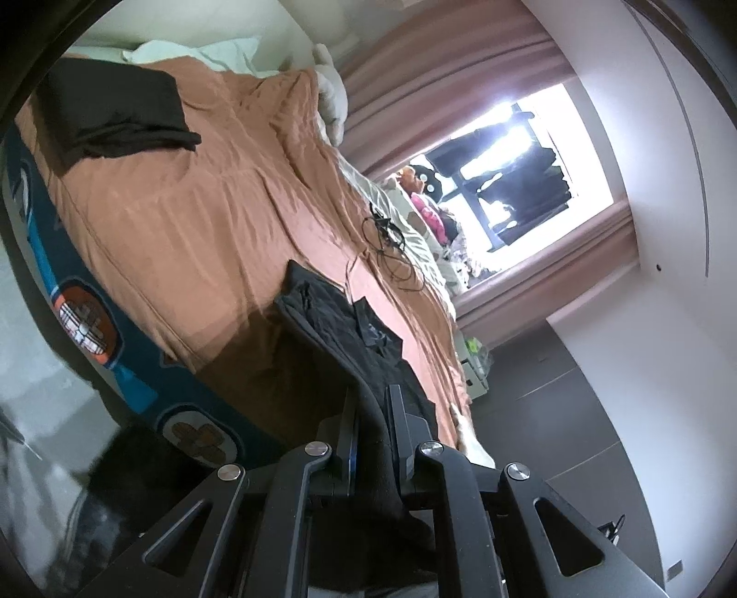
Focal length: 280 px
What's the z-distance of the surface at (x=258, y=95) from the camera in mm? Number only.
747

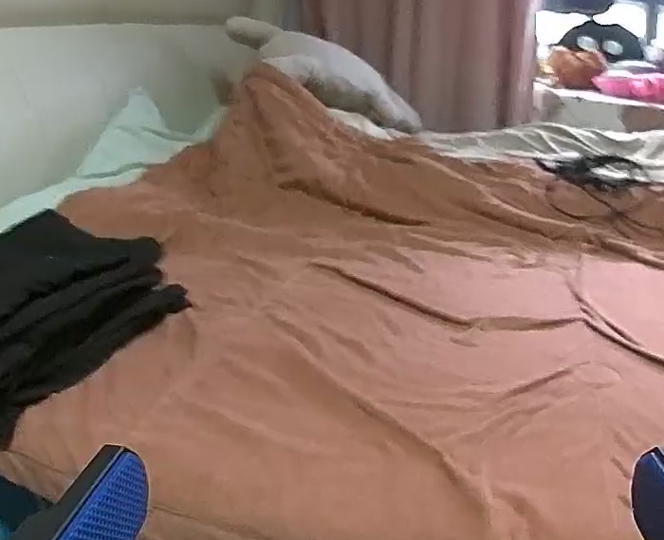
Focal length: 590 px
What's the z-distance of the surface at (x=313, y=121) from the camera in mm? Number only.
1284

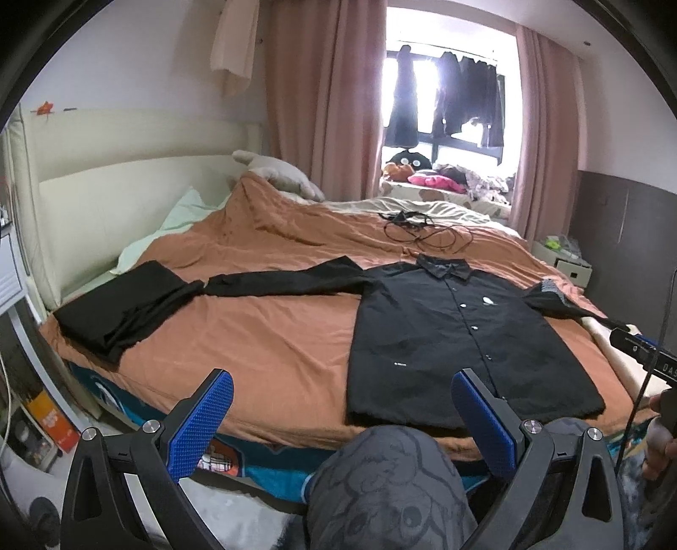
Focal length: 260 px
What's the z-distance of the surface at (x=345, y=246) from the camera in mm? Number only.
1007

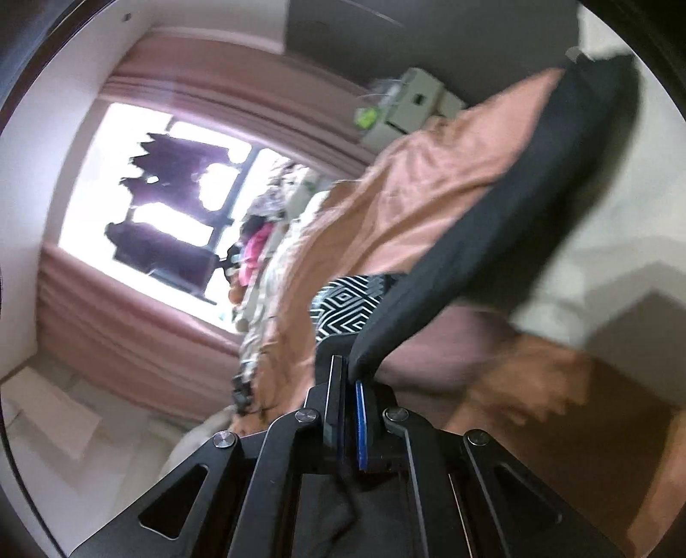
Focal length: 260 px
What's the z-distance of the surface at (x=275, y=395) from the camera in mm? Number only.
648

